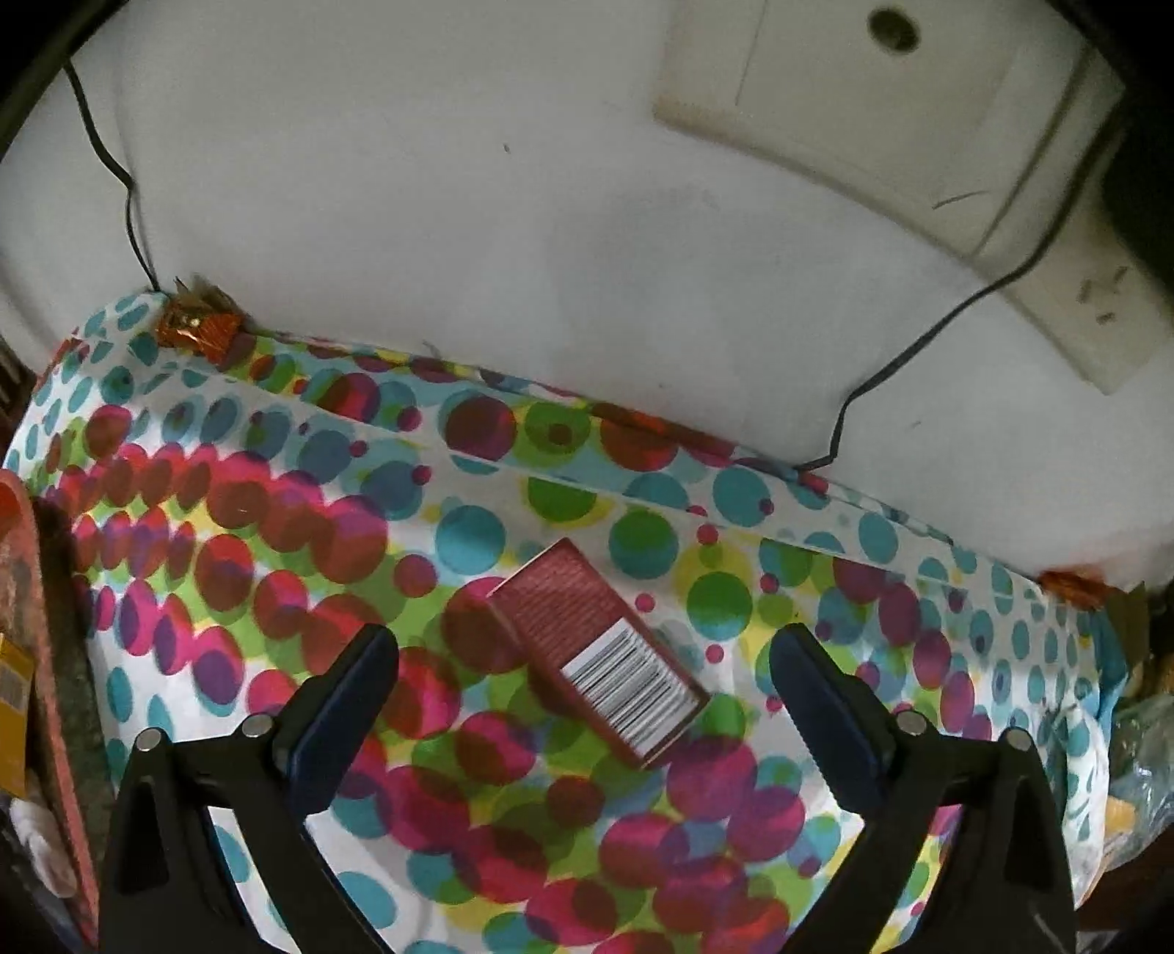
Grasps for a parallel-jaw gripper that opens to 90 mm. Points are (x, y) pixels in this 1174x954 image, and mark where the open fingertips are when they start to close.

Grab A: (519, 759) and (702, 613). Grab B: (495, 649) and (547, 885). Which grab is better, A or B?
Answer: A

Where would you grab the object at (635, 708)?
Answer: [[525, 711], [651, 605]]

